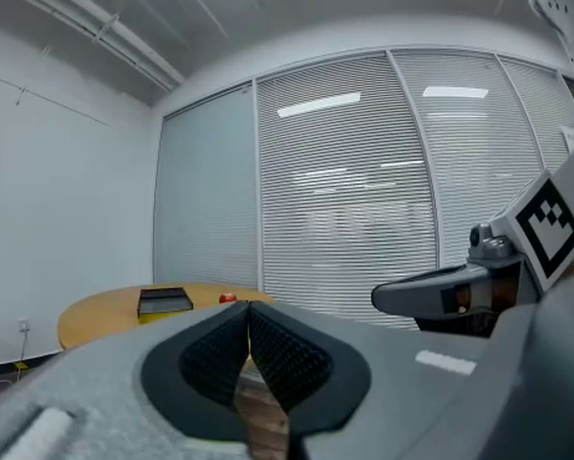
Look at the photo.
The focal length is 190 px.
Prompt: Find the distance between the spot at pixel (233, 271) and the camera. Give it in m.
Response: approx. 1.300 m

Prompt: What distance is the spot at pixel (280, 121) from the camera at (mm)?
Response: approx. 1254 mm

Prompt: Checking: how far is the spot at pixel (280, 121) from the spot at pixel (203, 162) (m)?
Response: approx. 0.714 m

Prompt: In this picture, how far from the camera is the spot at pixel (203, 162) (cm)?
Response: approx. 140.0 cm

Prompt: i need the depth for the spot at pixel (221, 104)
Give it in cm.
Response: approx. 139.1 cm

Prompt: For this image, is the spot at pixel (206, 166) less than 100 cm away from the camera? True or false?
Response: false

